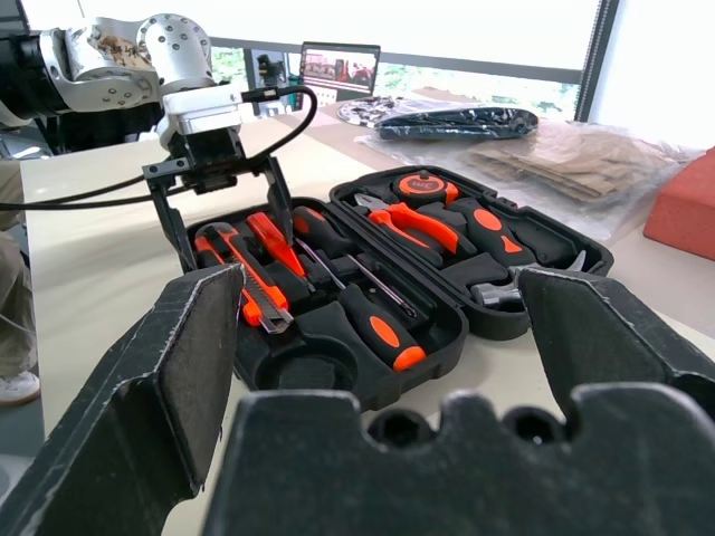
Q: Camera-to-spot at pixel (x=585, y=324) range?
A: Roughly 75 mm from the viewpoint.
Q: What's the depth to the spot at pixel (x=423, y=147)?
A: I'd estimate 630 mm.
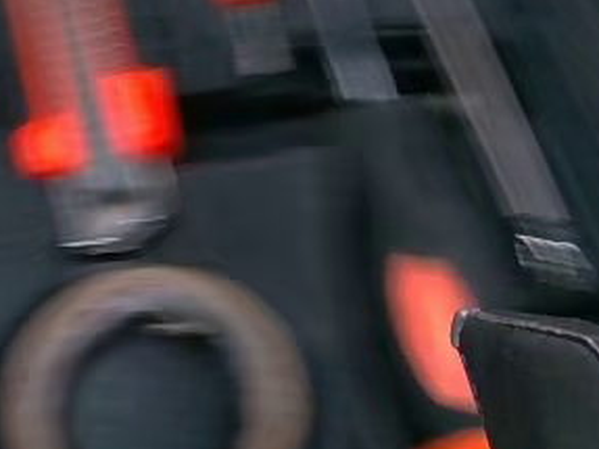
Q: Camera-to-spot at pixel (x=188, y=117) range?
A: Roughly 181 mm from the viewpoint.
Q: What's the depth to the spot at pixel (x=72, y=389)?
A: I'd estimate 146 mm.
